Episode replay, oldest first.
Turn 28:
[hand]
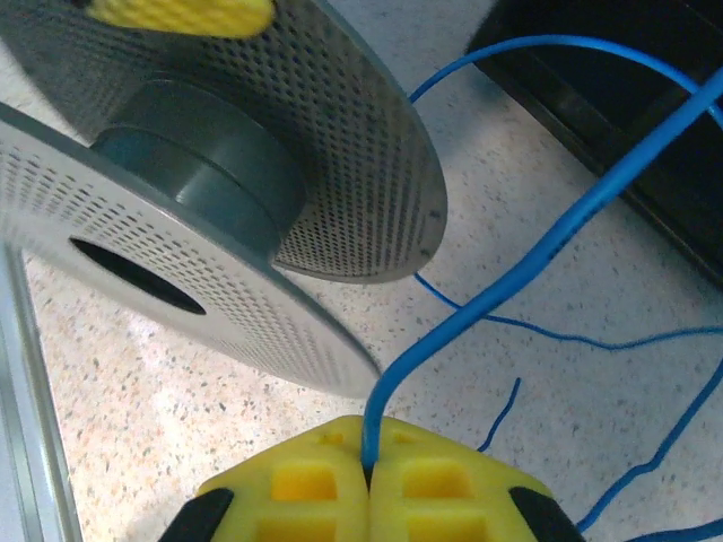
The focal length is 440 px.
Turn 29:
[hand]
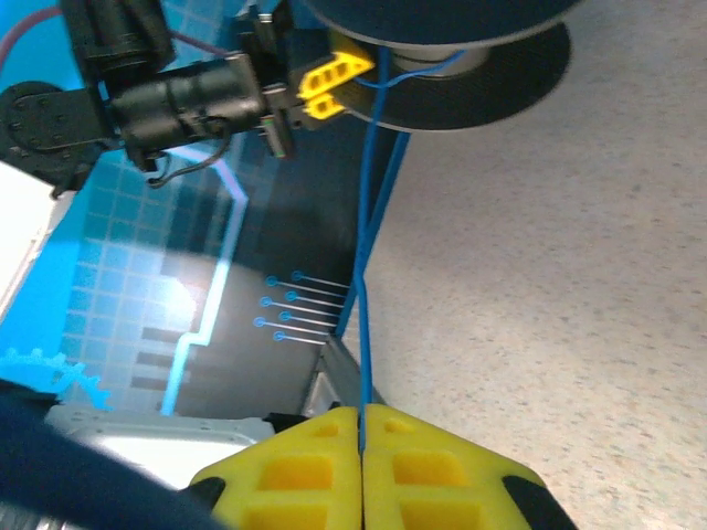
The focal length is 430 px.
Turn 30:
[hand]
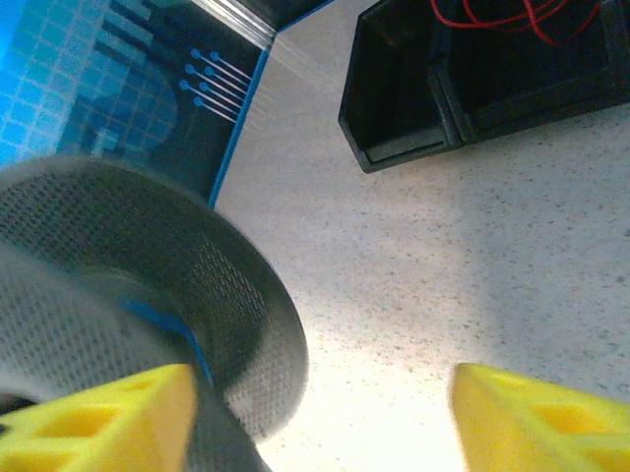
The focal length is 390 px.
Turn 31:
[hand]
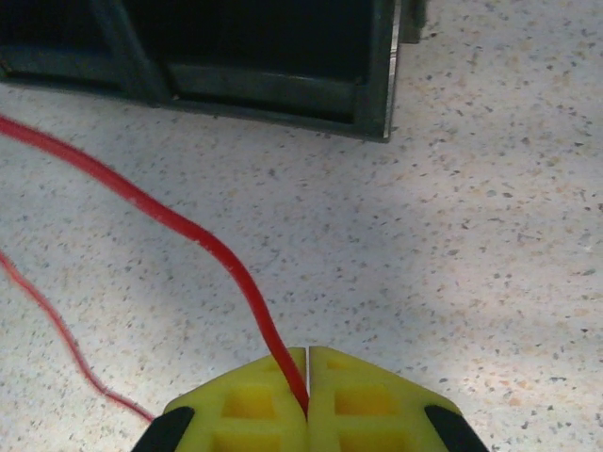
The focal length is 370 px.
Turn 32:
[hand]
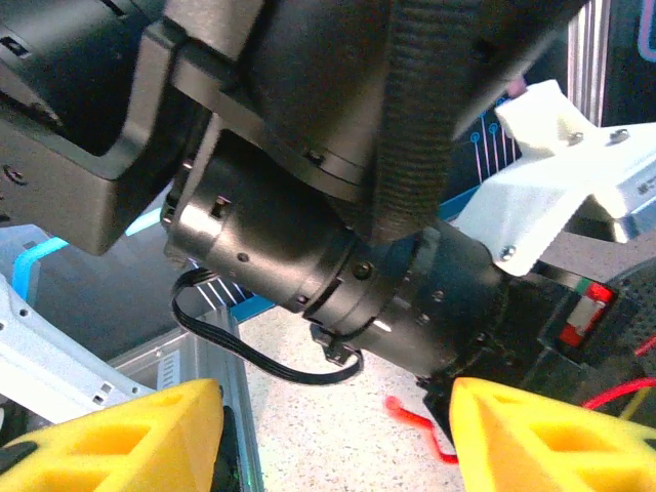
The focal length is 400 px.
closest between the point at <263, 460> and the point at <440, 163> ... point at <440, 163>
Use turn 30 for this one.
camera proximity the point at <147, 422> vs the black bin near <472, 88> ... point at <147, 422>
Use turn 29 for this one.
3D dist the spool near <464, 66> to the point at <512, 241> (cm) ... 16
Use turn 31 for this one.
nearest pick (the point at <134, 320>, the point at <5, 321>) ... point at <134, 320>
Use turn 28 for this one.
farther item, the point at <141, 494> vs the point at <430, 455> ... point at <141, 494>
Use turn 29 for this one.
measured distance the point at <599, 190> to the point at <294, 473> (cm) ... 33
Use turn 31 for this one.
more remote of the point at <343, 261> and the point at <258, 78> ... point at <343, 261>
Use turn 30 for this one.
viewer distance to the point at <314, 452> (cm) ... 40
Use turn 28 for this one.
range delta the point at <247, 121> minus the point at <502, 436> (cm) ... -14
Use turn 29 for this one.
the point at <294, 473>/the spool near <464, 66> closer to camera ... point at <294, 473>
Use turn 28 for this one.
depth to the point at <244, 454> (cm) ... 26
